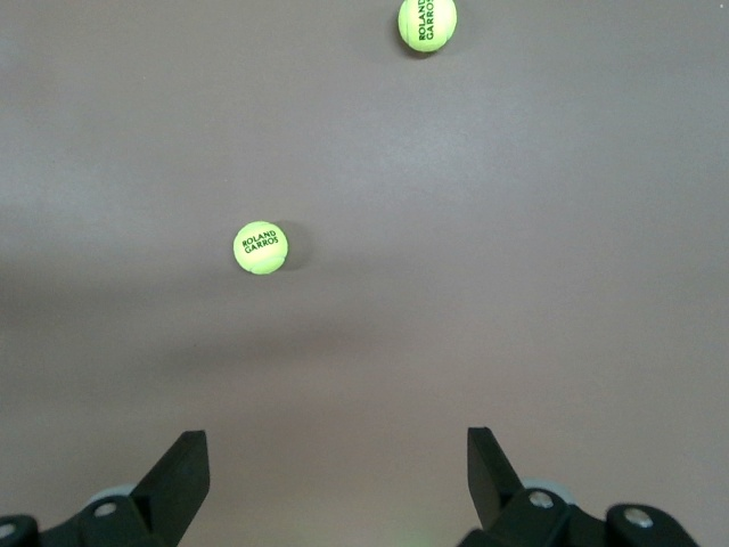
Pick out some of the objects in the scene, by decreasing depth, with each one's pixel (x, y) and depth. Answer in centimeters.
yellow tennis ball: [260, 247], 54.0 cm
yellow tennis ball: [425, 25], 50.2 cm

